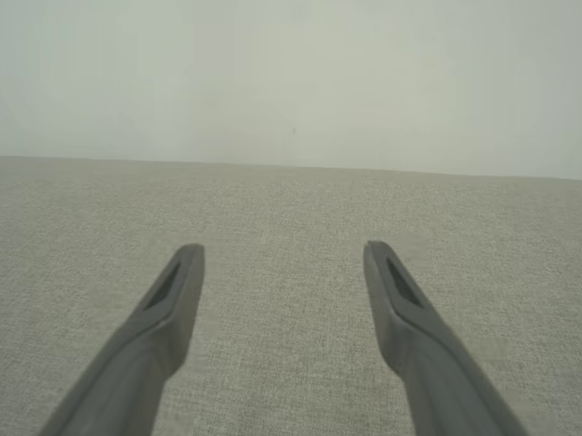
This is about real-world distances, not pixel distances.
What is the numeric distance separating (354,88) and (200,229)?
35.8 centimetres

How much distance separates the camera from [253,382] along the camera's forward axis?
201 millimetres

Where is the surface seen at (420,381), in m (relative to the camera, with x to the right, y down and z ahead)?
(0.024, 0.030, 0.070)

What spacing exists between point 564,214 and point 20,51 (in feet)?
2.55

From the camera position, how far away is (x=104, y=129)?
67.9cm

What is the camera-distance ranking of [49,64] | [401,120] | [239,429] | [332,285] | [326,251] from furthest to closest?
[49,64] > [401,120] > [326,251] > [332,285] > [239,429]

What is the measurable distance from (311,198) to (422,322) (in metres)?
0.30

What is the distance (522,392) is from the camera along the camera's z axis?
19.0 cm

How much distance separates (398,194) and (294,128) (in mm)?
279

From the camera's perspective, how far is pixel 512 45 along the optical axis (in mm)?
516

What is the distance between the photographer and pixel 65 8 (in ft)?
1.97

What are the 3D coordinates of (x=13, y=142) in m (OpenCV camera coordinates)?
(-0.498, -0.135, 0.722)

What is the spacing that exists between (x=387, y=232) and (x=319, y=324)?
0.12 meters

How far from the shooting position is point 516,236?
0.31m

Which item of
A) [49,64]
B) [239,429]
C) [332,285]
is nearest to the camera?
[239,429]

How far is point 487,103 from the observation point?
1.813 feet

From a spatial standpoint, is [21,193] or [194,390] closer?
[194,390]

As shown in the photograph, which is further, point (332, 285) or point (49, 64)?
point (49, 64)

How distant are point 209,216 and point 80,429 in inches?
11.50

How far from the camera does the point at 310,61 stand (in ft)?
1.88

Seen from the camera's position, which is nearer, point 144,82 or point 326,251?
point 326,251

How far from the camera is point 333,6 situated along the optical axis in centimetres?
53.6

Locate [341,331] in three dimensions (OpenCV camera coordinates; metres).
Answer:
(0.029, 0.066, 0.226)
